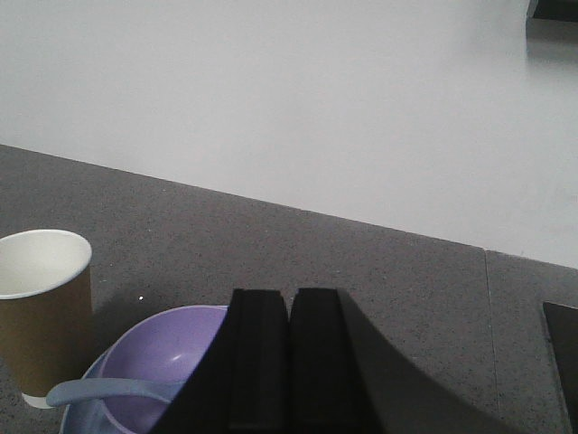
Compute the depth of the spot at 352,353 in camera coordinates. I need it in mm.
82
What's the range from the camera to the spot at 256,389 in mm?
75
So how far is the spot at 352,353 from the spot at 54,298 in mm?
310
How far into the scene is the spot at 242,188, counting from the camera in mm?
745
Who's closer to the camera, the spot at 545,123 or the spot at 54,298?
spot at 54,298
